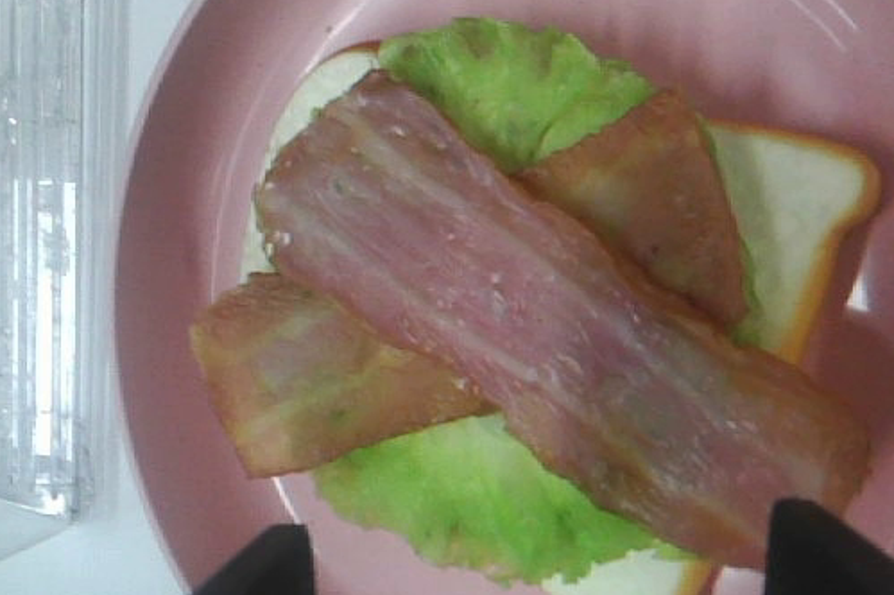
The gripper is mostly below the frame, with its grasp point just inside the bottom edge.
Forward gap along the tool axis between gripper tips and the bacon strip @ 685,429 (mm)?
36 mm

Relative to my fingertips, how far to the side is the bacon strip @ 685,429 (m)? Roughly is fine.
Right: 0.03 m

